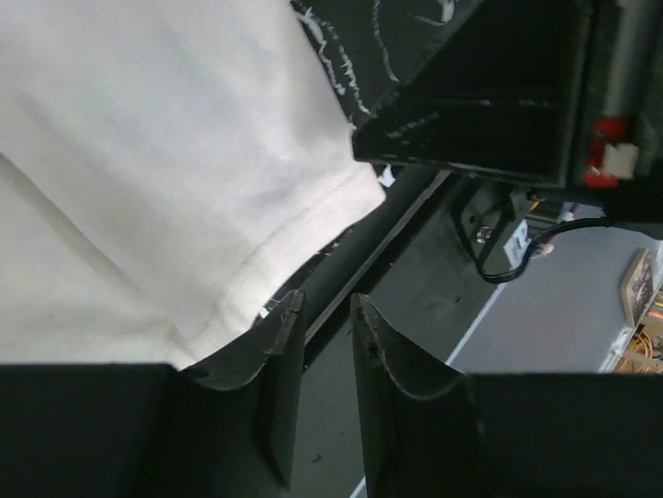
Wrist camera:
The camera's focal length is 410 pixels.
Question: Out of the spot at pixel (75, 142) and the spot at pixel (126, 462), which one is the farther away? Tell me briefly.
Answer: The spot at pixel (75, 142).

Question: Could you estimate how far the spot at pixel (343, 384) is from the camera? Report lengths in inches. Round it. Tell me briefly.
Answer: 10 inches from the camera.

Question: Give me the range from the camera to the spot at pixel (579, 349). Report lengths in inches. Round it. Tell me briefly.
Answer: Looks like 21 inches.

